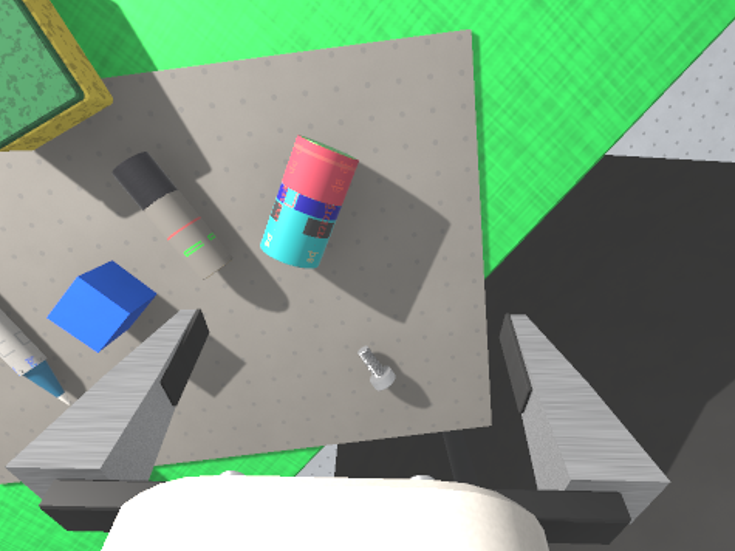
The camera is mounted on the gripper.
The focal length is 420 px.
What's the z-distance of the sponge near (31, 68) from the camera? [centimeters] 19.3
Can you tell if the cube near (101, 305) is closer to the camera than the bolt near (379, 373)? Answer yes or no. Yes
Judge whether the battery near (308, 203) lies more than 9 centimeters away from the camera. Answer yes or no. Yes
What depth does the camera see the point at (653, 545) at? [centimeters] 40.8
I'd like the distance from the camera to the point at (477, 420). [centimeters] 28.4
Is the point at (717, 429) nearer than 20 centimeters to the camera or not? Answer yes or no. No
